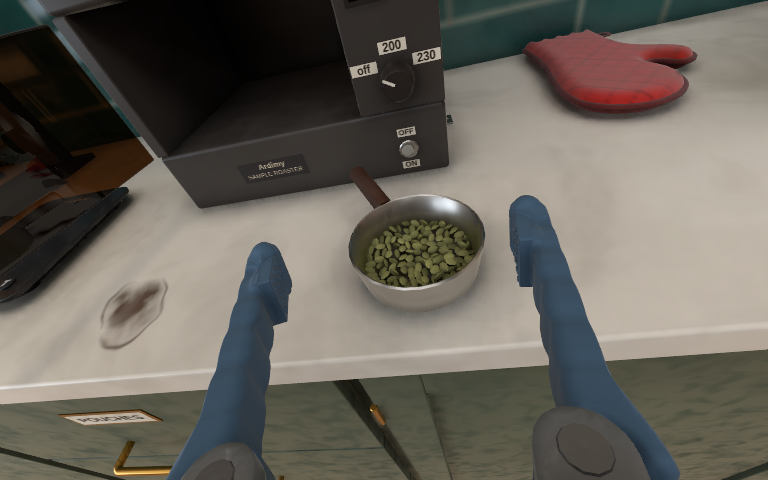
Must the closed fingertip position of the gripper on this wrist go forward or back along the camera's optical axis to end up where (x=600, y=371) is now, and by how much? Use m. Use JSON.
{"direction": "back", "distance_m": 0.102}

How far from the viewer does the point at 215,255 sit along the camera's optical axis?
0.347 m

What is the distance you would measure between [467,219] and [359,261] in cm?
9.9

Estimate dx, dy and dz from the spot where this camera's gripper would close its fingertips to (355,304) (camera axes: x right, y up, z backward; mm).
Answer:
(-29, -51, -83)

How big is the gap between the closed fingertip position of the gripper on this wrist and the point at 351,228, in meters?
0.161

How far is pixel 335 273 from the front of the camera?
29.0cm

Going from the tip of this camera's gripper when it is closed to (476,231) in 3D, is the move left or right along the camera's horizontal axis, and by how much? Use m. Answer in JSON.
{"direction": "right", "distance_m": 0.070}

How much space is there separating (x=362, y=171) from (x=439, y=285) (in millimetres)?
158

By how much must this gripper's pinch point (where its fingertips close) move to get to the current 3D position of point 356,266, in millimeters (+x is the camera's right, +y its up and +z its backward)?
(-26, -18, -64)

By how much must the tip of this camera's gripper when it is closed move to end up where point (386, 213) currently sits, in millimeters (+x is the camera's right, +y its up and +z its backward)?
(-3, 27, -118)

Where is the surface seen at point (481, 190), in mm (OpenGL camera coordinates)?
(104, 53, -333)

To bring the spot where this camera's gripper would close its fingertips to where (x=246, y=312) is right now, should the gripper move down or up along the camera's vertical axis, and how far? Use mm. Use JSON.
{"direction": "down", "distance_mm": 27}

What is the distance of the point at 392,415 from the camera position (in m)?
0.333

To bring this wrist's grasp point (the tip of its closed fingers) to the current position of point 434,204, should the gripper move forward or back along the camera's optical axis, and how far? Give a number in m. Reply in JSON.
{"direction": "forward", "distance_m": 0.113}

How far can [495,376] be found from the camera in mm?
262

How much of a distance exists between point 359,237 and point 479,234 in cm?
10.1

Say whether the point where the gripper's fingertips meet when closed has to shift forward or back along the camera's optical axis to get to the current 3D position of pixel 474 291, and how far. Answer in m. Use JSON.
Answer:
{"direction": "forward", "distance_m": 0.068}

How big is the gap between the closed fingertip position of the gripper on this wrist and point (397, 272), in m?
0.088

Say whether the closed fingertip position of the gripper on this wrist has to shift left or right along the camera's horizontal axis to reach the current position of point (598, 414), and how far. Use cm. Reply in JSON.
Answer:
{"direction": "right", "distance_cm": 3.8}

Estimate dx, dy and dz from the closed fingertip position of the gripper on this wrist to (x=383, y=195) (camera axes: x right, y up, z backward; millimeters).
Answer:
(-6, 44, -118)
